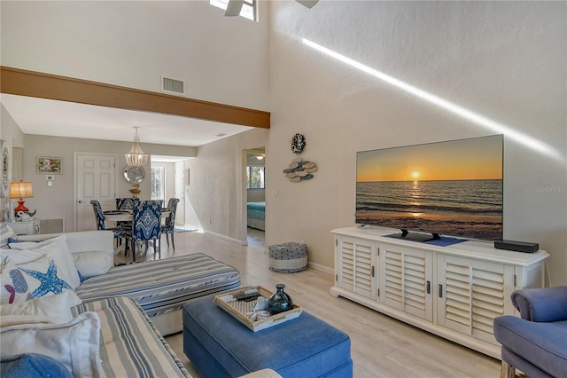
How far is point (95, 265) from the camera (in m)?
2.568
